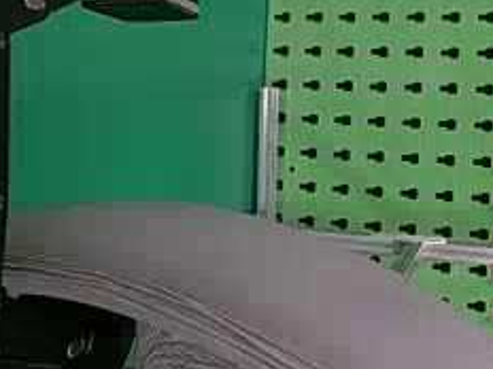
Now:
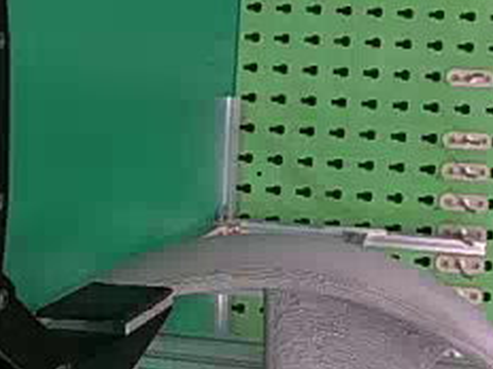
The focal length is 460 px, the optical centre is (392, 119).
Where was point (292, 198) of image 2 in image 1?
[329, 196]
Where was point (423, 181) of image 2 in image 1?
[478, 176]
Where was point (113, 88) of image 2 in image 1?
[105, 62]
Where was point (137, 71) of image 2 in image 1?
[137, 44]
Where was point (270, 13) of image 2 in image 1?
out of view
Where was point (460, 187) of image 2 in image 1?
out of view
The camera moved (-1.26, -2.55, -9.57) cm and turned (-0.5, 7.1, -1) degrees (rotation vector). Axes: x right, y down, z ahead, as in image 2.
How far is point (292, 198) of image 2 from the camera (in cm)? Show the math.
In image 1: (329, 196)
Lens distortion: small
With the camera's turn undone = (329, 196) rotated by (0.5, -7.1, 1) degrees = (268, 192)
Shift in x = 268 - 292 = -24 px
Pixels from centre = 268 - 392 = -124 px
Depth = (focal length * move right - pixels from centre * move ahead) / shift = (460 * (-1.26) - (-124) * (-9.57)) / (-24) = (-579.6 - 1186.68) / (-24) = -1766.28 / (-24) = 73.6 cm
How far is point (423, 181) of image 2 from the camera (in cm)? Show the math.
In image 1: (478, 176)
Lens distortion: small
With the camera's turn undone = (478, 176) rotated by (0.5, -7.1, 1) degrees = (419, 172)
Shift in y = 172 - 181 = -9 px, too small to triangulate
Depth: about 72.3 cm
